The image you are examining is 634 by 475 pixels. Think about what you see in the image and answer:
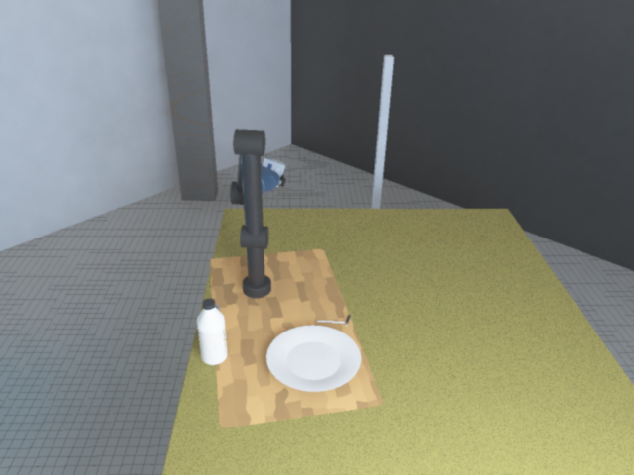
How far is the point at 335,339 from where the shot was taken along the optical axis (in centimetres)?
144.0

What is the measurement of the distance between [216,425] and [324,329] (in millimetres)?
394

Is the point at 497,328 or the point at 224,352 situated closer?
the point at 224,352

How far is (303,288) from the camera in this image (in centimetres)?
165.1

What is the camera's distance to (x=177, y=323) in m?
2.724

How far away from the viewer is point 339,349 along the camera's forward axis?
1414 mm

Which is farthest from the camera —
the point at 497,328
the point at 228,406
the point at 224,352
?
the point at 497,328

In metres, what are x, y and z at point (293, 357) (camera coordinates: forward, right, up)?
(1.389, -0.060, -0.308)

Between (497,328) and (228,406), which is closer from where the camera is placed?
(228,406)

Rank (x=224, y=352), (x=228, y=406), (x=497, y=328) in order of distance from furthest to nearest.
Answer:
1. (x=497, y=328)
2. (x=224, y=352)
3. (x=228, y=406)

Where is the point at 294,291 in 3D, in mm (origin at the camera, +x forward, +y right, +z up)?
(1637, -67, -163)

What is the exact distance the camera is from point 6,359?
248.1 centimetres

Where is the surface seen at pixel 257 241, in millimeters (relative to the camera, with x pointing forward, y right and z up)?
(1510, -167, -12)

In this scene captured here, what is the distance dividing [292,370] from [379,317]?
32.4 centimetres

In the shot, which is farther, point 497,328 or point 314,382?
point 497,328

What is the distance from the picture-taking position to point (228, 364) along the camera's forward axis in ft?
4.492

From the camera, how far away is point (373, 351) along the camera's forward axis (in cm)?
142.1

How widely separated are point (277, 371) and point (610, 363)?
0.856 m

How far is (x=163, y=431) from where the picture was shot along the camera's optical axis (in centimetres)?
215.8

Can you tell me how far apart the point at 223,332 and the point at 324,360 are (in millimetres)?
266

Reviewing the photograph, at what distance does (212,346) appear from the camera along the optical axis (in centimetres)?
133.8

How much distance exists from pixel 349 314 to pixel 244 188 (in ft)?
1.523

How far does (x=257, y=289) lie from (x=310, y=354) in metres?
0.287
